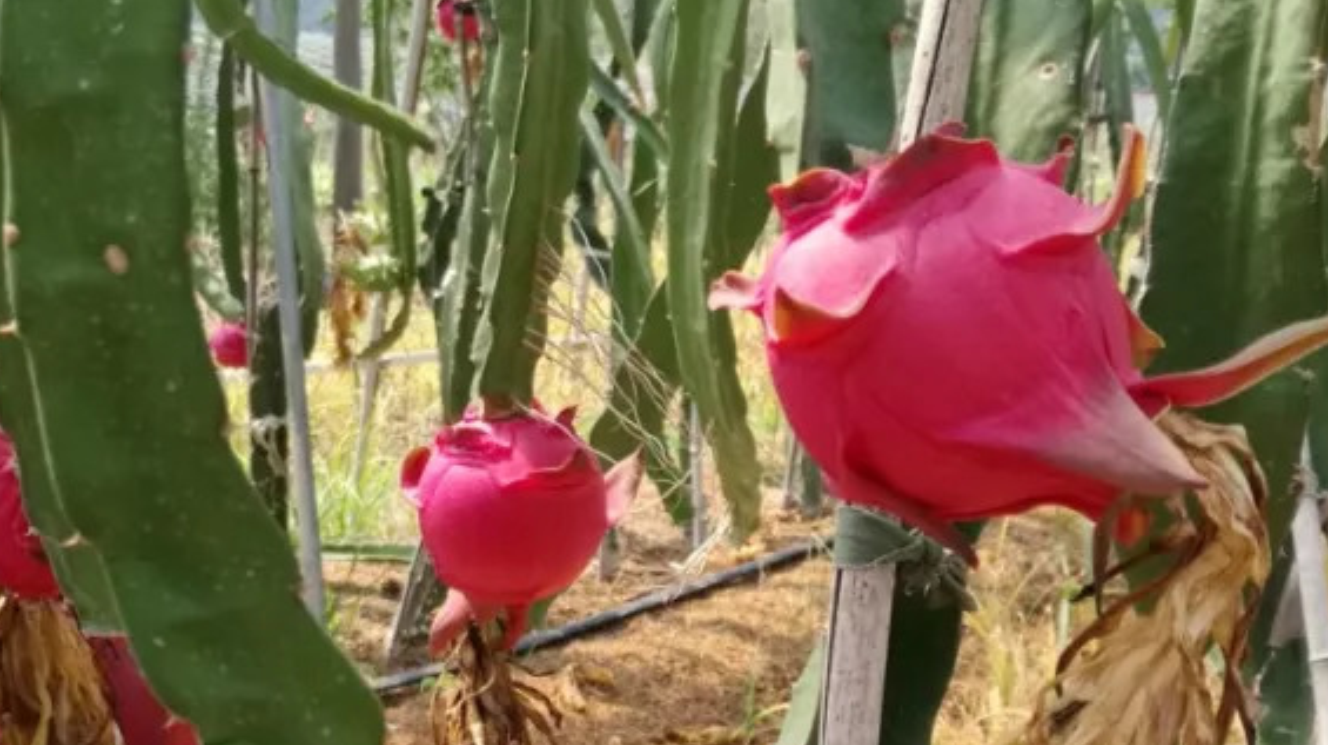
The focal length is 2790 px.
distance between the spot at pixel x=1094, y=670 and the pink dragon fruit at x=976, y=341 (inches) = 3
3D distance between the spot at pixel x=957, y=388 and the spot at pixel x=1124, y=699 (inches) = 3
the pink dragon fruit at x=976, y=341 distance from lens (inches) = 22
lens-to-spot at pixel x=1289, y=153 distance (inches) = 26
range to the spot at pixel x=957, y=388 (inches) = 22
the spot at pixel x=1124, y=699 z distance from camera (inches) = 24
